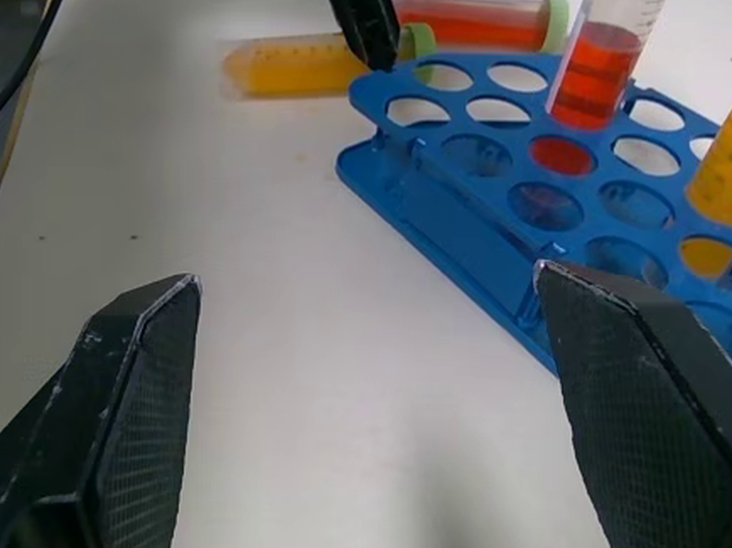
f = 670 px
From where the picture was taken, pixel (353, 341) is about 10 inches away.
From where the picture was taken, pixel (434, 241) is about 11 inches away.
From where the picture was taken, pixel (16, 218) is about 10 inches away.
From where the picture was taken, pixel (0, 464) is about 2 inches away.
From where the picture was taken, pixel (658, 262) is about 9 inches away.
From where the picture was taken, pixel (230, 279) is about 10 inches away.
